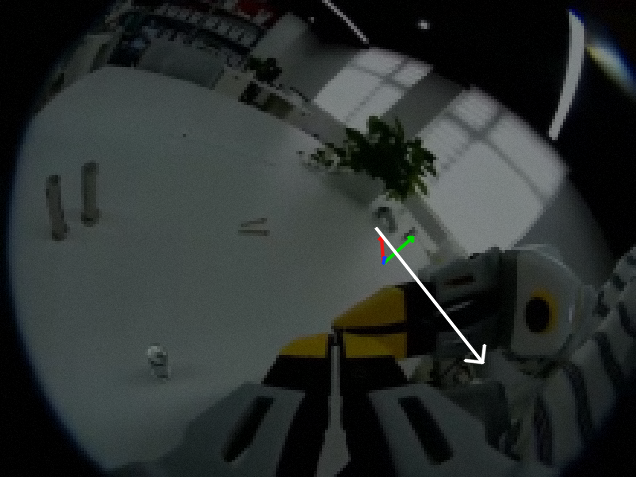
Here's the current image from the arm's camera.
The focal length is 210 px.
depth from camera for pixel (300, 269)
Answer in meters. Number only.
0.31

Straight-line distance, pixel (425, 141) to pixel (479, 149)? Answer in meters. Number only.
0.69

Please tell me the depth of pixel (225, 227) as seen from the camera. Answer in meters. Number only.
0.26

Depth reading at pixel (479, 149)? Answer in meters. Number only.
1.82

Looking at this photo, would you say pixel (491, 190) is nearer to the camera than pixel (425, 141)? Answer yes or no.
Yes.

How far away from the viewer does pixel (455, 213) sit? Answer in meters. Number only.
2.06

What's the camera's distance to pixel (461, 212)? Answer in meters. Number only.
2.02

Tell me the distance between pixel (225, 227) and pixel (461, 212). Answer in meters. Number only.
2.39

